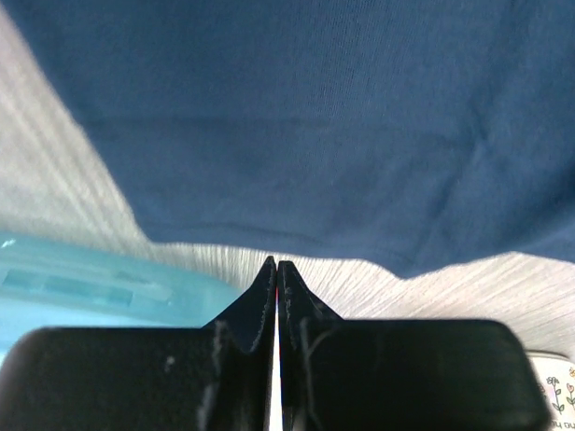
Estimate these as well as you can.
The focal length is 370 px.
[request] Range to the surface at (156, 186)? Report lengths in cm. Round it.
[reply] The camera is 18 cm from the surface at (156, 186).
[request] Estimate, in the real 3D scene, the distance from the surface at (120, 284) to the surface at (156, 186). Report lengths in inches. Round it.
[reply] Around 6 in, point to point.
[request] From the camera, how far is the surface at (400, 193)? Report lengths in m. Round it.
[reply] The camera is 0.17 m from the surface at (400, 193).
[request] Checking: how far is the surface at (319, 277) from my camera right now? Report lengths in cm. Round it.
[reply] It's roughly 26 cm from the lens.
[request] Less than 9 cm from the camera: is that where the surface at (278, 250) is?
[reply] no
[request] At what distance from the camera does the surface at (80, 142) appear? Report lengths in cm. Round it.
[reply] Close to 16 cm.
